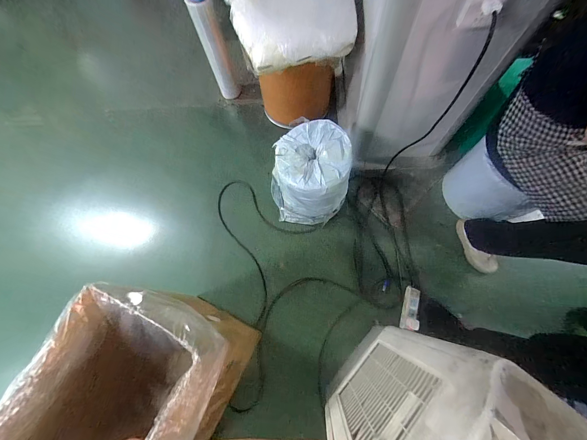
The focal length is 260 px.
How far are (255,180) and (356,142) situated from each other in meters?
0.621

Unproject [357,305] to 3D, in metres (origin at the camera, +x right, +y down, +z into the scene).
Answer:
(0.307, 0.413, 1.259)

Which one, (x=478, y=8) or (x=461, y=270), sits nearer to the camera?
(x=478, y=8)

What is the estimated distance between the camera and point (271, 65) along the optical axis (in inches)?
42.30

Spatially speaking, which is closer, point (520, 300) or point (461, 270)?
point (520, 300)

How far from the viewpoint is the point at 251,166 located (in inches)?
61.67

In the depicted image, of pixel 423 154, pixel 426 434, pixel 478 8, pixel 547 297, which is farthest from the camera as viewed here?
pixel 423 154

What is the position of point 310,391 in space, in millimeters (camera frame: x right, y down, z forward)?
(74, 753, 1144)

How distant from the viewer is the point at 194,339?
0.609 m

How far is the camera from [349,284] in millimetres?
1294

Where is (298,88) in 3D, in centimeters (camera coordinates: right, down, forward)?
(2.5, -68.1, 135.5)

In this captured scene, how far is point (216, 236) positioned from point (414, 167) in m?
1.286

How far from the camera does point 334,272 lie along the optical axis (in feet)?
4.307

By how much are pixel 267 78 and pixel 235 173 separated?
534 millimetres

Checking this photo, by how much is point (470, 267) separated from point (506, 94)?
2.519 ft

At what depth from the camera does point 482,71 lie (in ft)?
2.844

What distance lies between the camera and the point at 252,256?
1.343m

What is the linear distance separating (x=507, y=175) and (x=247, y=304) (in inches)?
46.80

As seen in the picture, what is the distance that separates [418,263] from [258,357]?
2.900 ft

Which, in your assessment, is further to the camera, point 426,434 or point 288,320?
point 288,320

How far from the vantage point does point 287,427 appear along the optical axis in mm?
1074

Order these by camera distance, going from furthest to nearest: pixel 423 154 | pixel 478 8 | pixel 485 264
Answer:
1. pixel 423 154
2. pixel 485 264
3. pixel 478 8

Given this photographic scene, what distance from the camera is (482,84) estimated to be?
3.067ft
